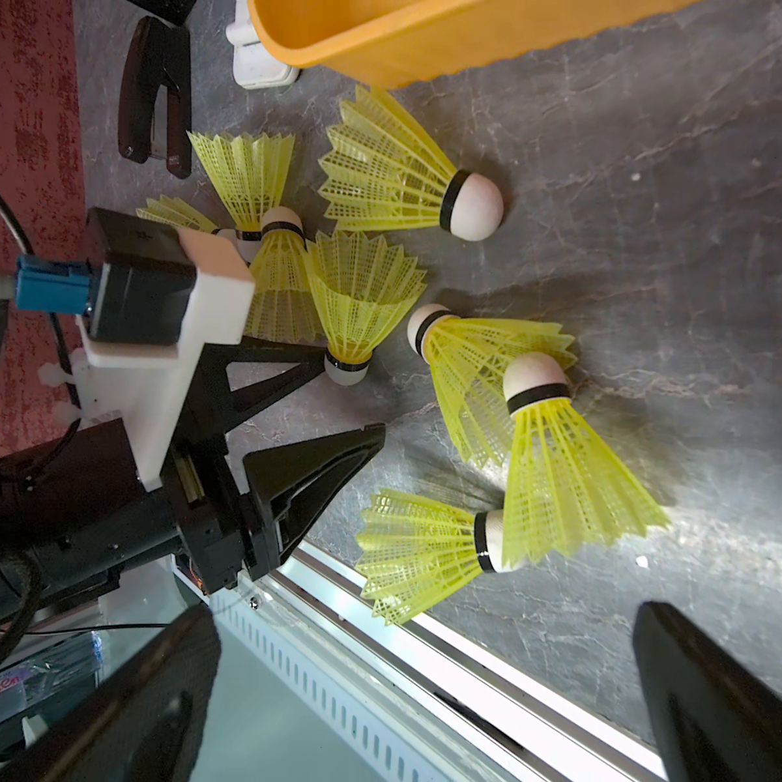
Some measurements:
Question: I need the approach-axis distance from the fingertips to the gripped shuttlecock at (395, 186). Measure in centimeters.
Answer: Around 15.1 centimeters.

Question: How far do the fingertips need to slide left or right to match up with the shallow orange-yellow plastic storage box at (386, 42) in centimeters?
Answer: Left 1.6 centimeters.

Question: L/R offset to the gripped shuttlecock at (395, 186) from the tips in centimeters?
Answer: Left 1.5 centimeters.

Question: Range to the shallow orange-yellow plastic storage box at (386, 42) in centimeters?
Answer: Around 16.7 centimeters.

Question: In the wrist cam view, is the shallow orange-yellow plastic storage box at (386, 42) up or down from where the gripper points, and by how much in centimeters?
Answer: Up 12.2 centimeters.

